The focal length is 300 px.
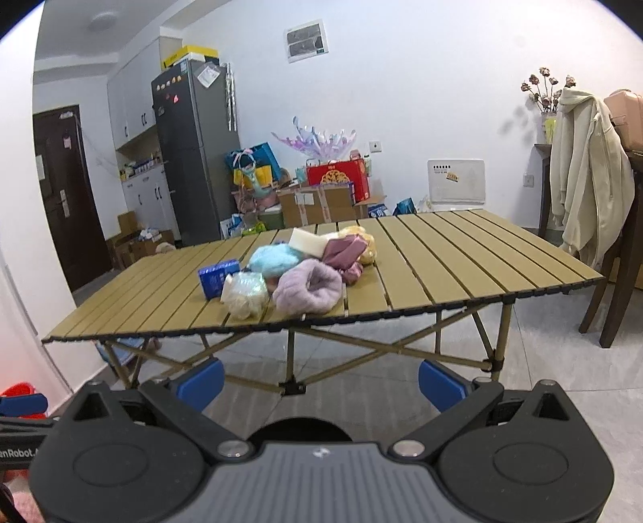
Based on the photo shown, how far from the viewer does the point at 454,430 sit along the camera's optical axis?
6.0 cm

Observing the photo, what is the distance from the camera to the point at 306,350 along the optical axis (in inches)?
46.13

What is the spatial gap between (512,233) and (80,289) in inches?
151.02

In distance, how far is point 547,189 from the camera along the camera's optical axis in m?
1.625

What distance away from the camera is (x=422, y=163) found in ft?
6.689

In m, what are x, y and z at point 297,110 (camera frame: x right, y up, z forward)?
(-0.218, 1.513, 2.191)

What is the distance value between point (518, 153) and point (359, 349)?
74.01 inches

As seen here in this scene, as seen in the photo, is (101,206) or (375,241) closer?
(375,241)

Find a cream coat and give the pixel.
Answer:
(582, 177)

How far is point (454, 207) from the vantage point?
2.068 m

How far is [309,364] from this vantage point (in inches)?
42.87

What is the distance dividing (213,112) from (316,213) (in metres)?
1.404

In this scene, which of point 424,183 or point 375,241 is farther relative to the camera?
point 424,183

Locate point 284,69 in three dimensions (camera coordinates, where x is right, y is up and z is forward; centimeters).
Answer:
(-32.8, 188.8, 203.1)

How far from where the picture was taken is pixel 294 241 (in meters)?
0.468

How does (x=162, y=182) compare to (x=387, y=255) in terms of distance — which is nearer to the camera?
(x=387, y=255)

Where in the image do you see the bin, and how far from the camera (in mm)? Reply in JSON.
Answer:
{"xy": [302, 428], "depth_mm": 530}

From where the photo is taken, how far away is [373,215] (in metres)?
2.187

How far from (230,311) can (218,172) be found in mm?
2242
